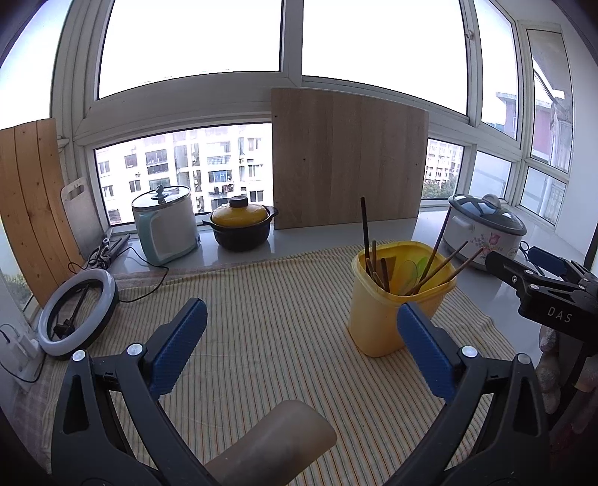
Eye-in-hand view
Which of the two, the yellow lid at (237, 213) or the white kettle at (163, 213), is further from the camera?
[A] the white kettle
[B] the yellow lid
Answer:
B
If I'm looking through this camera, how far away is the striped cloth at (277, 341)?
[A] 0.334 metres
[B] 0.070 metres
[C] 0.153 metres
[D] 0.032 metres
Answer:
A
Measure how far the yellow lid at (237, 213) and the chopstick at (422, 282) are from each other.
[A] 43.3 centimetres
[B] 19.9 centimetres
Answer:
A
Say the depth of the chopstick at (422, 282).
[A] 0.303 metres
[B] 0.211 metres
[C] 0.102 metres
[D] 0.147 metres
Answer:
A
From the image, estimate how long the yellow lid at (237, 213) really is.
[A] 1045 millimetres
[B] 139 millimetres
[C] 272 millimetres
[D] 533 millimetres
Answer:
B
